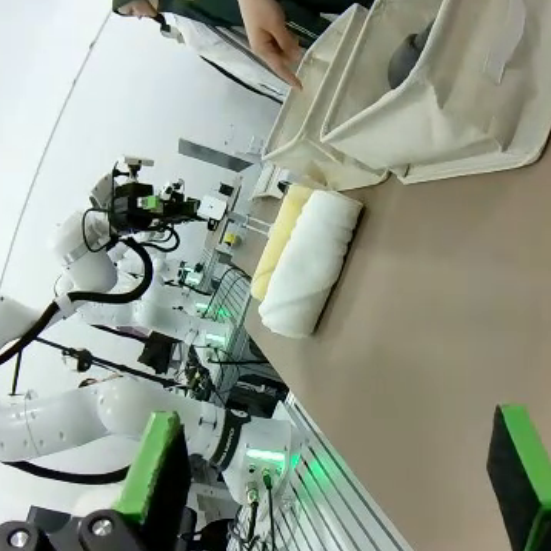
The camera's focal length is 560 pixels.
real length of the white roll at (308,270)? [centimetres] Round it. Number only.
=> 21
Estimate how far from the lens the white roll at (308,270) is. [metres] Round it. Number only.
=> 0.75
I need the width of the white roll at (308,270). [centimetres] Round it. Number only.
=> 8
